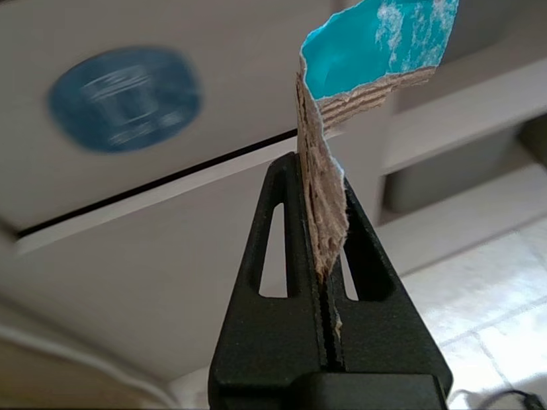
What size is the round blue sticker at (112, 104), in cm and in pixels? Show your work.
True size ~ 10.0 cm
Edge pixels: (57, 124), (194, 75)
Apparent size = sqrt((194 - 57)**2 + (124 - 75)**2) = 145 px
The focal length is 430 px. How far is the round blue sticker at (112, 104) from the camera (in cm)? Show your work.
Depth = focal length * true size / apparent size = 430 * 10.0 / 145 = 29.7 cm
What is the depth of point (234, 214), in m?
0.447
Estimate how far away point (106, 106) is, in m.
0.302
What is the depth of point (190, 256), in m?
0.483
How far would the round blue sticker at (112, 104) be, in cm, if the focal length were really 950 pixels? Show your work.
Depth = focal length * true size / apparent size = 950 * 10.0 / 145 = 65.5 cm
